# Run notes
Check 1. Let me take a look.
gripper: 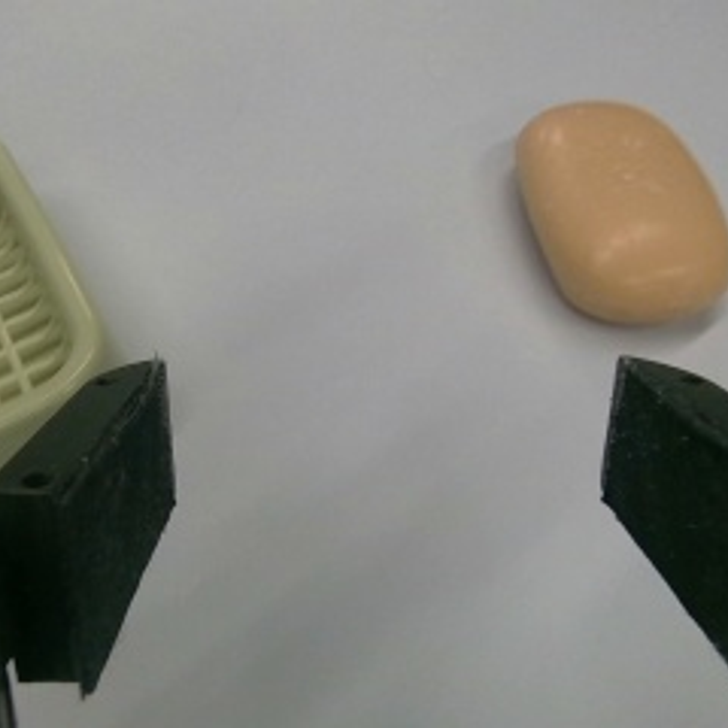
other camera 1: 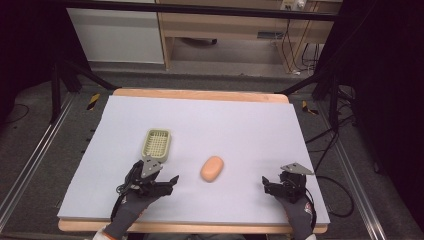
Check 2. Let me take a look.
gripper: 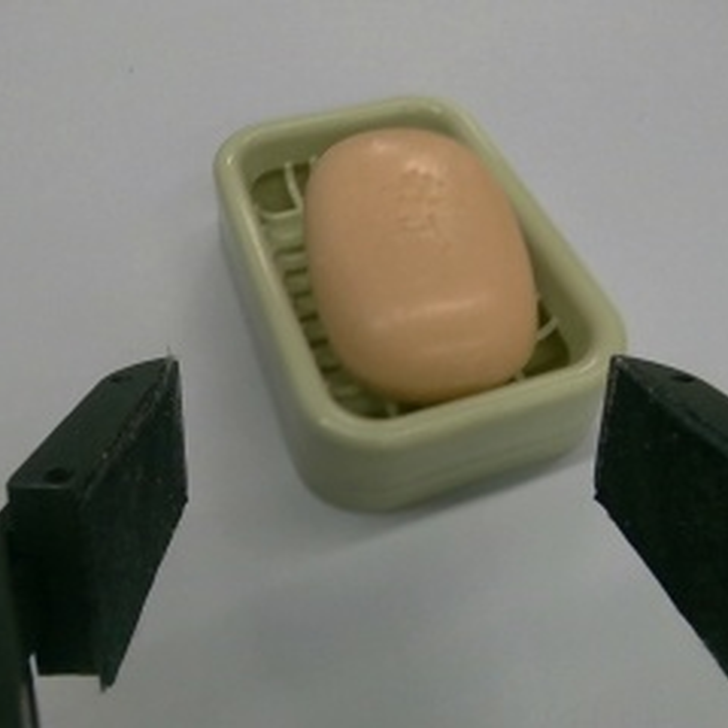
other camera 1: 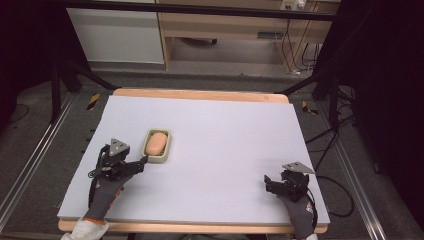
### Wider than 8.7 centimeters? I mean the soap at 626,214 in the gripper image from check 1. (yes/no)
No

